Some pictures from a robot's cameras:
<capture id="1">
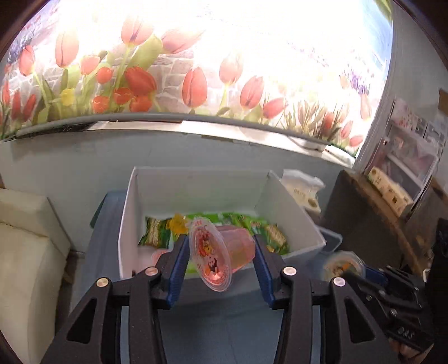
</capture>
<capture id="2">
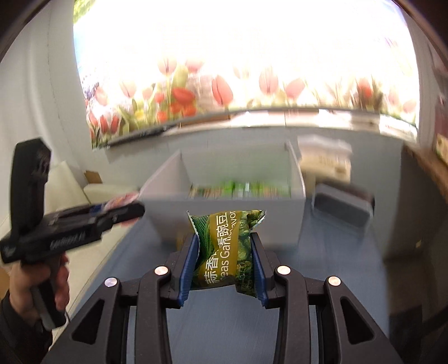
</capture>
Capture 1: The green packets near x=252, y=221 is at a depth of 0.352 m.
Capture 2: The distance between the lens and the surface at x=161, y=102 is 0.519 m.
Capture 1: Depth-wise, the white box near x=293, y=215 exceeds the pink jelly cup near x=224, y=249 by 0.206 m.
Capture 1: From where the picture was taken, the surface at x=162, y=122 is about 0.459 m away.
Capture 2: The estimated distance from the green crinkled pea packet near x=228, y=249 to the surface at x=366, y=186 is 0.655 m.
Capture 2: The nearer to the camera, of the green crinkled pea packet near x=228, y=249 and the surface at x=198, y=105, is the green crinkled pea packet near x=228, y=249.
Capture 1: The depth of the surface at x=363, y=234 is 0.903 m.
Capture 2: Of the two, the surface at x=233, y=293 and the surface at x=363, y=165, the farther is the surface at x=363, y=165.
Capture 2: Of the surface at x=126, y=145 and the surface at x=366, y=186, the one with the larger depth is the surface at x=126, y=145.
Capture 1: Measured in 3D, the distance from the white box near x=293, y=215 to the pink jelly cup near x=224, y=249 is 0.247 m.
